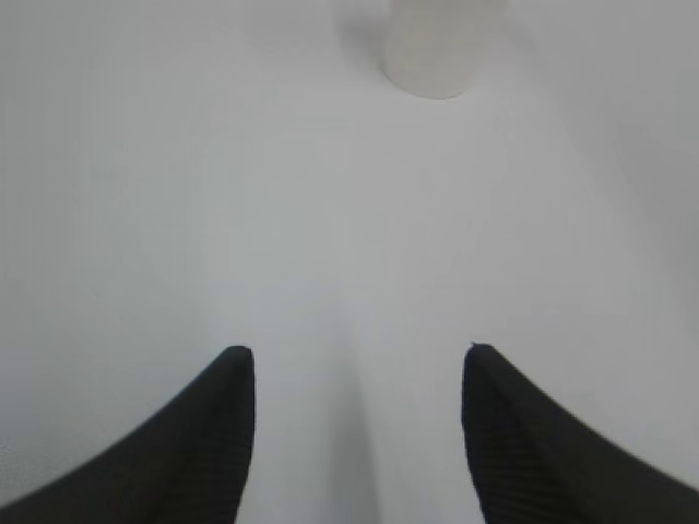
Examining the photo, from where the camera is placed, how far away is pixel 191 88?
10.96 inches

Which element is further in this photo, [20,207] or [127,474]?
[20,207]

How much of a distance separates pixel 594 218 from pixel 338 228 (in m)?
0.13

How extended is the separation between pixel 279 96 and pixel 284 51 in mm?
43

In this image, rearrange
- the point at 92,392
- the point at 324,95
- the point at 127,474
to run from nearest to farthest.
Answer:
the point at 127,474 < the point at 92,392 < the point at 324,95

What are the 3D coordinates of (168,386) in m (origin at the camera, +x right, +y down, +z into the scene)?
(-0.060, 0.047, 0.179)

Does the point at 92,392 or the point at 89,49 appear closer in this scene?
the point at 92,392

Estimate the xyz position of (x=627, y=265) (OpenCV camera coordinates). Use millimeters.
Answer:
(127, 10, 247)

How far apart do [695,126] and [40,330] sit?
0.36 metres

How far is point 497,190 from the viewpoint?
0.27m

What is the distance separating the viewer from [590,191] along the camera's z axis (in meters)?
0.28

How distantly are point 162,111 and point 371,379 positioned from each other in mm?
167

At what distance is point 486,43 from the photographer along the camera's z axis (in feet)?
0.95

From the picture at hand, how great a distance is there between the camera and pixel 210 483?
8.9 cm

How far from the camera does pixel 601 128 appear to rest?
31.4 cm

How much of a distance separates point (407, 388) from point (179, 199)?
0.12 m

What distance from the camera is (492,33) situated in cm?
28.6

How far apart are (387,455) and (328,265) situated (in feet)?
0.26

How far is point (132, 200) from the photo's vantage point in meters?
0.23

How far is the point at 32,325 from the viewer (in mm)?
185

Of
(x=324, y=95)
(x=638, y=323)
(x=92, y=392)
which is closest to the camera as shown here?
(x=92, y=392)

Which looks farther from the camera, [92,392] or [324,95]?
[324,95]

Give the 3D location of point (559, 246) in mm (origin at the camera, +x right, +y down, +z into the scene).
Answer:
(97, 1, 249)
